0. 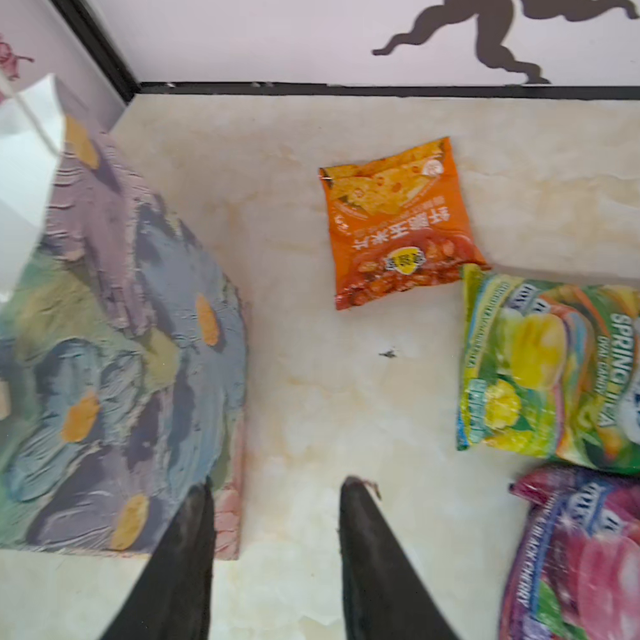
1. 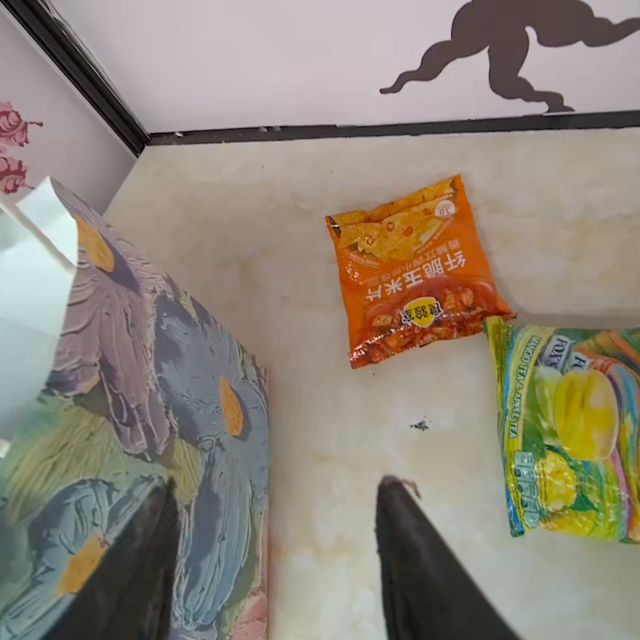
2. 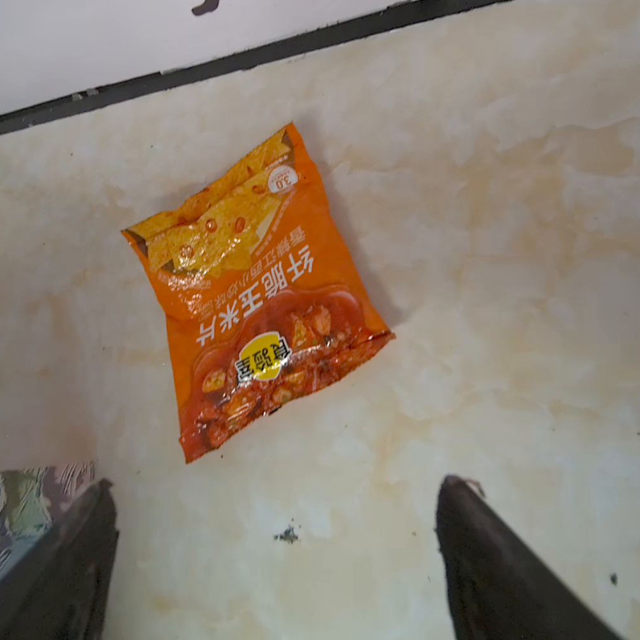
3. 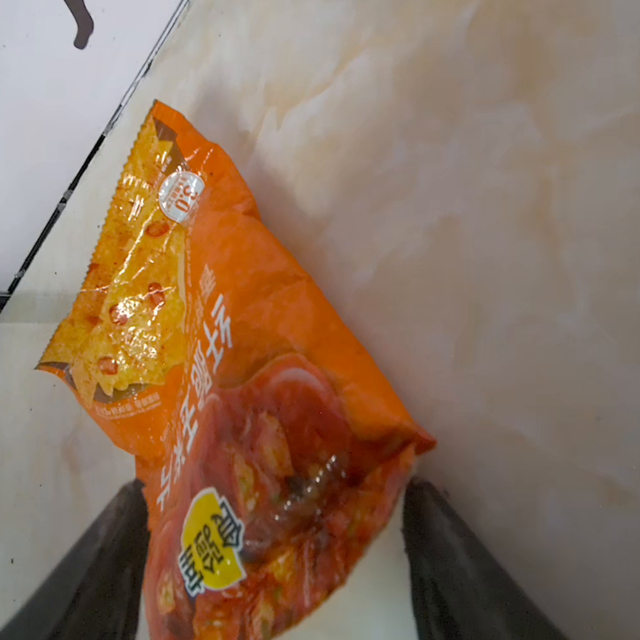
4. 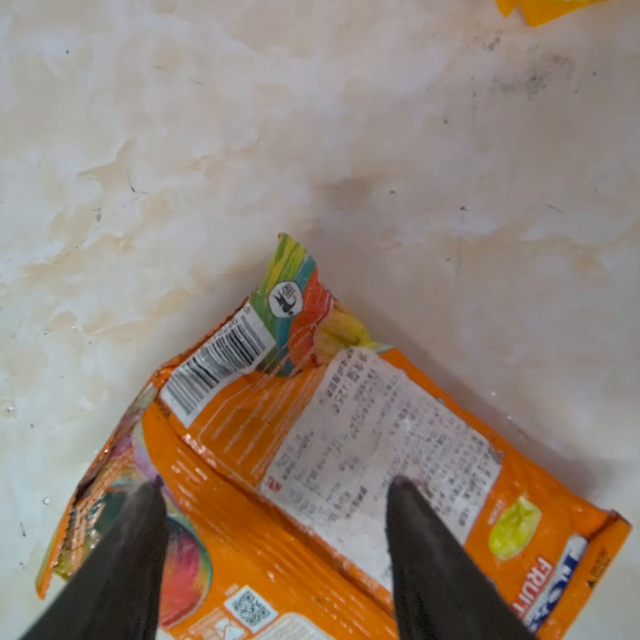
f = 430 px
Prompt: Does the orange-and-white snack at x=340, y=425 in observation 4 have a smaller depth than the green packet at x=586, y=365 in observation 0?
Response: Yes.

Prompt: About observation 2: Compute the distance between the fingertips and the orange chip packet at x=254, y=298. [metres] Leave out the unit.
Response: 0.16

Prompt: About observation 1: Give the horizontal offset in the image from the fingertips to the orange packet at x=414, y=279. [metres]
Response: 0.13 right

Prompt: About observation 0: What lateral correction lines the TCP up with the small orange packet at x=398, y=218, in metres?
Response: 0.12 right

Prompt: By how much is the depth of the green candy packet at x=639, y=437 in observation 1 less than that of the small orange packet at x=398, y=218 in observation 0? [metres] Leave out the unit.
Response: 0.17

